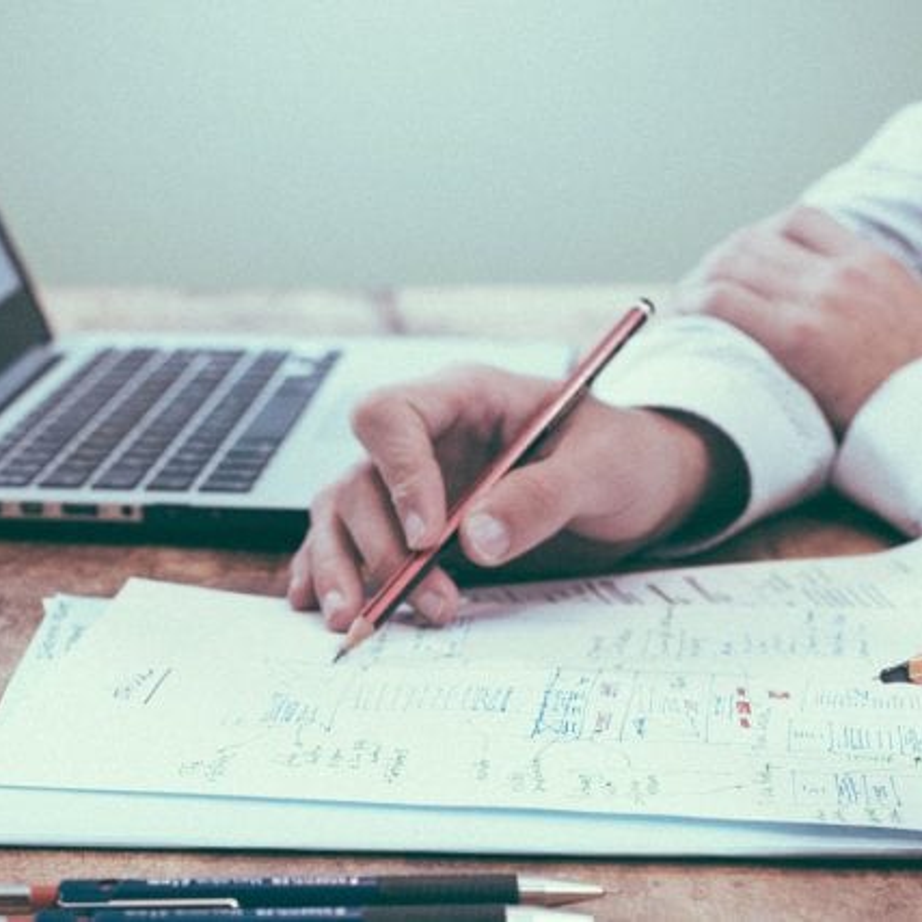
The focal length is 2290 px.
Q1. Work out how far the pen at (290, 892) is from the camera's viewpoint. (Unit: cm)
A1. 54.0

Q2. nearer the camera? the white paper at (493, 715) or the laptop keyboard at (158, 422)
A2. white paper

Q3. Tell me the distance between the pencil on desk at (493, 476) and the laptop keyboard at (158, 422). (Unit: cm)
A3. 19.3

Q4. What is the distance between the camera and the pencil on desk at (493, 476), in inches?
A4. 28.0

